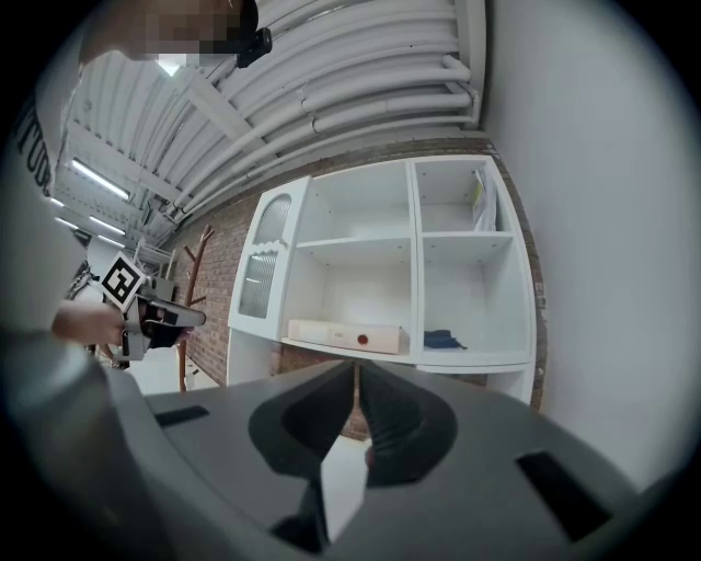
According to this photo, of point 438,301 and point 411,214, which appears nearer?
point 411,214

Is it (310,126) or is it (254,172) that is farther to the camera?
(254,172)

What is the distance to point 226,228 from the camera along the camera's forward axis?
140.4 cm

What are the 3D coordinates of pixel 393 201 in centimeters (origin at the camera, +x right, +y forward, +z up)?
(18.2, 70.2, 35.3)

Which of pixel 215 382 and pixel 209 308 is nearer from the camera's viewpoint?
pixel 215 382

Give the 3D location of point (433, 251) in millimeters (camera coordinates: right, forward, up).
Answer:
(247, 482, 84)

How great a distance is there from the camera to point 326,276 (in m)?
0.729

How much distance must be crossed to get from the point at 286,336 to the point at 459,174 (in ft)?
2.726

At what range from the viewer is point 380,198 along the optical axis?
2.302 ft

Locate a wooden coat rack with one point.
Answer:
(193, 274)

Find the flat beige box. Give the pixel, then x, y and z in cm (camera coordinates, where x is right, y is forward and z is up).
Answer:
(344, 334), at (-2.4, 40.5, -14.3)

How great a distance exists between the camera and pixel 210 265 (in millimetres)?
1332

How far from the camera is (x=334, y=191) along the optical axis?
67.9cm

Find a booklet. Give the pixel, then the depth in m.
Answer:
(482,202), 0.412 m

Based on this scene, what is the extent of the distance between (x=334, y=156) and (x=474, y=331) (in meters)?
1.443

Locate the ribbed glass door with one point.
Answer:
(261, 283)

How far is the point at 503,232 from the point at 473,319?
1.054ft

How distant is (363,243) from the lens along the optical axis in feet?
1.617

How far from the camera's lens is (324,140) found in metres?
0.985

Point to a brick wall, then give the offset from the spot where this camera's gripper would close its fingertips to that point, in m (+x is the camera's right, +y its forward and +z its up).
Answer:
(226, 296), offset (-1.000, 1.006, -0.088)

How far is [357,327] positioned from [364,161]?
3.647 ft

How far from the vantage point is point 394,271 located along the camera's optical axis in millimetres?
641
